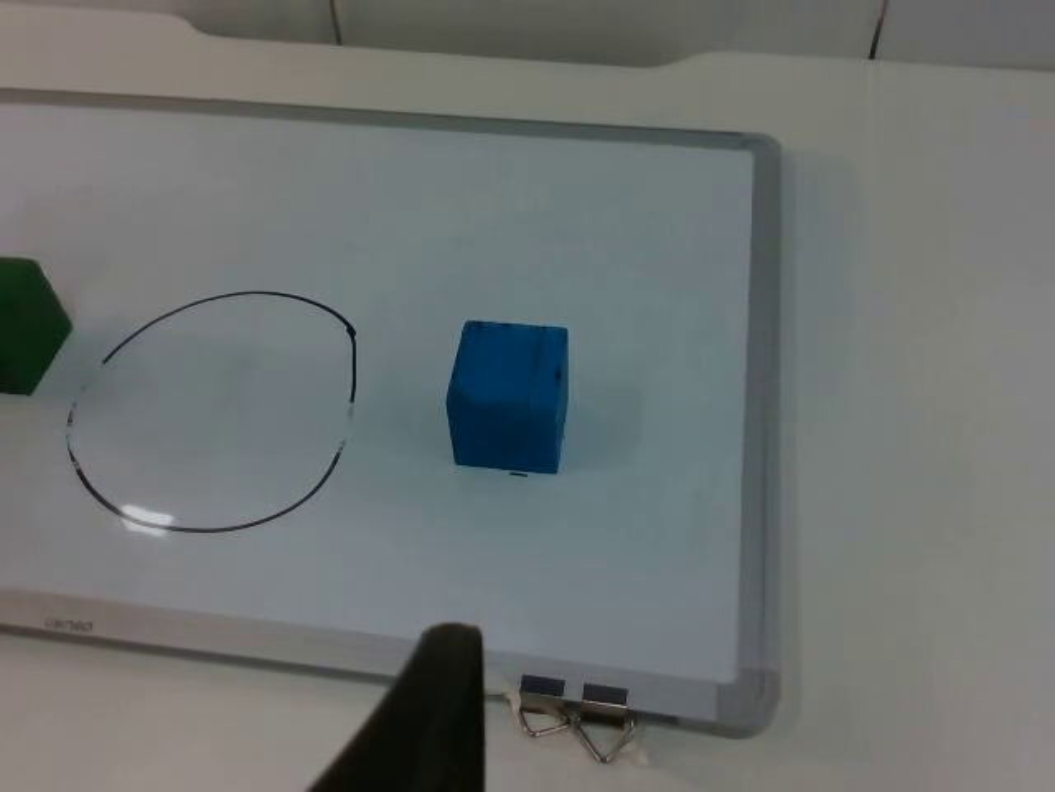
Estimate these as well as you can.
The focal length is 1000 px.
Query: For grasp planning, which is the physically smaller object: the blue cube at (506, 395) or the metal binder clip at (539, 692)?
Result: metal binder clip
Query: To get the whiteboard at (419, 226) onto the blue cube at (506, 395), is the required image direction down or up?
Result: down
Query: which direction does the green cube at (35, 322) need to be dragged to reach the whiteboard at (419, 226), right or left?
Result: right
